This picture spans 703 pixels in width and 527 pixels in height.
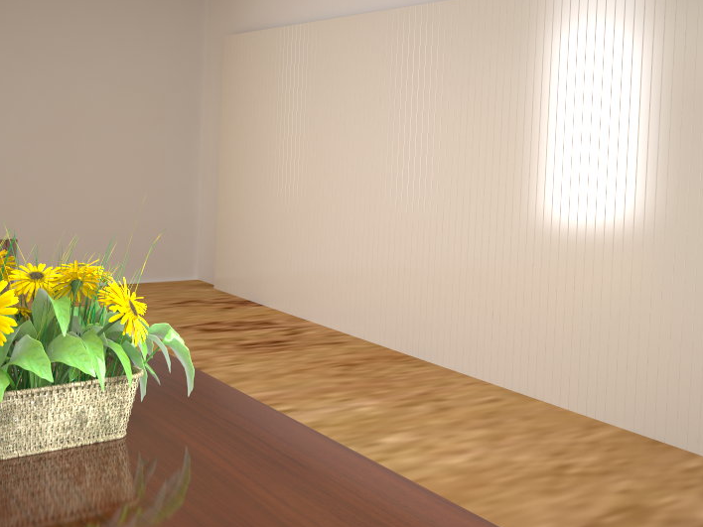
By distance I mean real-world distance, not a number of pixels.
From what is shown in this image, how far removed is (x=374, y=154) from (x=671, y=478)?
102 inches

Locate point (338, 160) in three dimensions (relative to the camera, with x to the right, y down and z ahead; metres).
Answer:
(-0.08, -0.64, 5.45)

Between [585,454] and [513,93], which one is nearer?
[585,454]

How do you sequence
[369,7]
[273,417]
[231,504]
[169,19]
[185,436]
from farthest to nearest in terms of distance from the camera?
[169,19] → [369,7] → [273,417] → [185,436] → [231,504]

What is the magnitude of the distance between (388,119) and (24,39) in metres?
2.97

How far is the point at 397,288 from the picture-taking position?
5011 mm

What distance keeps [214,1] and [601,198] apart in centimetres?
421

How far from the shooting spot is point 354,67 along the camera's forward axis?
525 centimetres

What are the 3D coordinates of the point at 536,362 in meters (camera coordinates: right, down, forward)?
(0.87, 0.46, 4.17)

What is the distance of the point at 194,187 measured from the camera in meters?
7.20

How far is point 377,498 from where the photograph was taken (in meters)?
1.00

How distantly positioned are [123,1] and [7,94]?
1.13 meters

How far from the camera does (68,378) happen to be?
3.76ft

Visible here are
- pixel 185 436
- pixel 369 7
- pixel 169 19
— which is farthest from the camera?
pixel 169 19

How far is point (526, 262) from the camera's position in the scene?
165 inches

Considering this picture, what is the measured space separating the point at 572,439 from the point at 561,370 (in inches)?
18.9

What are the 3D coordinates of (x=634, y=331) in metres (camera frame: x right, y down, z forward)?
(1.19, 0.29, 3.70)

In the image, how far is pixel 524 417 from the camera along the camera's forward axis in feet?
12.8

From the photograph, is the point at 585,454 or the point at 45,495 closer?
the point at 45,495

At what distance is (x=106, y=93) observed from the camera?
6671 millimetres

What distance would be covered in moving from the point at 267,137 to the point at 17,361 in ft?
17.1

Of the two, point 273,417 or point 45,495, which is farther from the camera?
point 273,417

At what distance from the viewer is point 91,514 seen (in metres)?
0.94
